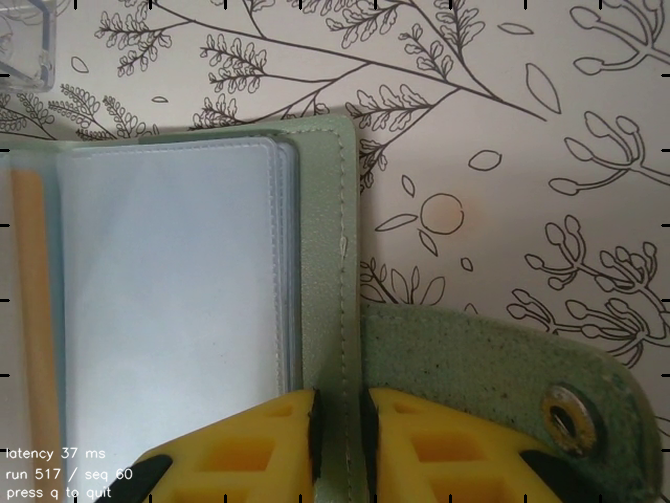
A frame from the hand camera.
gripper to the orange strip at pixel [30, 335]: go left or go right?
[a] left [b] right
[a] left
